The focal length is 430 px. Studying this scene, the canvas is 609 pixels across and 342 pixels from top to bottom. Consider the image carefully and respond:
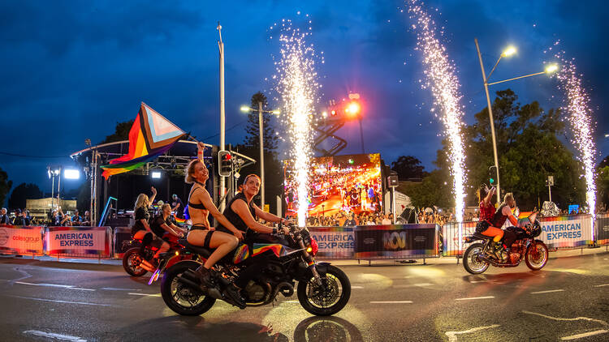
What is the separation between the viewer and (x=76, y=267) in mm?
12375

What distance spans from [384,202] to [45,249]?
1006 inches

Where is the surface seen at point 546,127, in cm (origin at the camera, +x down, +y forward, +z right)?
(-400, 3938, 2233)

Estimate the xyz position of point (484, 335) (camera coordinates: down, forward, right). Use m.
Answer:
(1.82, 4.71, 1.98)

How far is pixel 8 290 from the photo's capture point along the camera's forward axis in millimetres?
8156

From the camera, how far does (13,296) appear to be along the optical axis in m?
7.54

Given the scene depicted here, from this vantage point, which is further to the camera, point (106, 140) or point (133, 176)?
point (106, 140)

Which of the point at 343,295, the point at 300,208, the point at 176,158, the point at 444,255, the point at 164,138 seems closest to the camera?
the point at 343,295

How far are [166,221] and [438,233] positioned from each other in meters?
7.71

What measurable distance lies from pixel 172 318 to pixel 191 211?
1.45 m

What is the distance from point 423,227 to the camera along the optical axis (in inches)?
494

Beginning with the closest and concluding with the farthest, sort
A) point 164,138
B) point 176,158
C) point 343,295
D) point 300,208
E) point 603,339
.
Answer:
point 603,339
point 343,295
point 164,138
point 176,158
point 300,208

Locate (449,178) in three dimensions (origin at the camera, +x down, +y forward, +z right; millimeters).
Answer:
(833, 46156, 15650)

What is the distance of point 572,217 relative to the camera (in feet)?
46.4

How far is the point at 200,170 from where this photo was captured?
613 centimetres

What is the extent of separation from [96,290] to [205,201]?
3.98 m

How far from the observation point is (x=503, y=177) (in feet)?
125

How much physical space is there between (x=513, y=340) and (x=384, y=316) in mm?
1667

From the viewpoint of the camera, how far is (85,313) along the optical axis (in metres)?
6.13

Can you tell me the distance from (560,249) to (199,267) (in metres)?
12.8

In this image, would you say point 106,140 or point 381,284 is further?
point 106,140

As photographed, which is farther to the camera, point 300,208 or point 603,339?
point 300,208

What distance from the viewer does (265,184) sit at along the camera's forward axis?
136 feet
